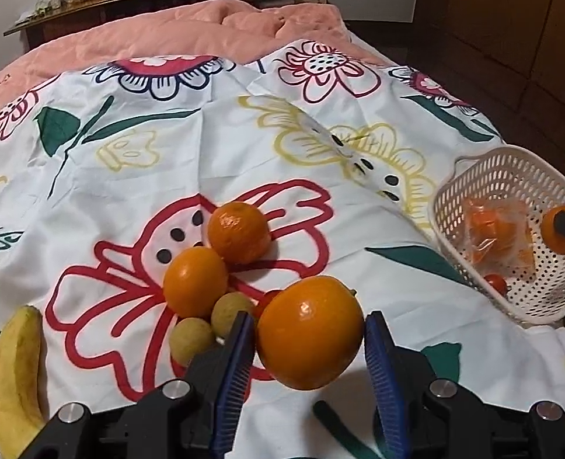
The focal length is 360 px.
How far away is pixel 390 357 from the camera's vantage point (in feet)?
0.301

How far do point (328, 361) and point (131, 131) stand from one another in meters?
0.293

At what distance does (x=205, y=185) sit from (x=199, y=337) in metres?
0.131

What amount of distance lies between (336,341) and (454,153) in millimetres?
404

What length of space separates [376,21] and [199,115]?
11.028 feet

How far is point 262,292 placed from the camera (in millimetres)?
212

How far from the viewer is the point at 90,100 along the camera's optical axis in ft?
1.348

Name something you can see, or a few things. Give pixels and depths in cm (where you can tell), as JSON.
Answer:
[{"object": "banana", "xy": [14, 378], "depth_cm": 13.6}, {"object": "small tomato", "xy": [495, 283]}]

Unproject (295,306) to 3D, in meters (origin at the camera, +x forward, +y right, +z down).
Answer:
(0.116, 0.004, 0.025)

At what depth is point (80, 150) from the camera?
31.7 centimetres

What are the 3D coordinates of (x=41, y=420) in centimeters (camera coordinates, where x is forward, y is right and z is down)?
(13.0, -12.2, 9.3)

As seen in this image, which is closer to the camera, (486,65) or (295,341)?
(295,341)

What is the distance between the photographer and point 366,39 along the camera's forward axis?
2.978 metres

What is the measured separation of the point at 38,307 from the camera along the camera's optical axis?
18.3 cm

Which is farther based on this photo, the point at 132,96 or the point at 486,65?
the point at 486,65

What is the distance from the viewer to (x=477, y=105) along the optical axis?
1.963 m

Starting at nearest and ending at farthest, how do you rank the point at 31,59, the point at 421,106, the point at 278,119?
the point at 278,119
the point at 421,106
the point at 31,59

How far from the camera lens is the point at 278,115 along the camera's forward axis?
1.096 feet
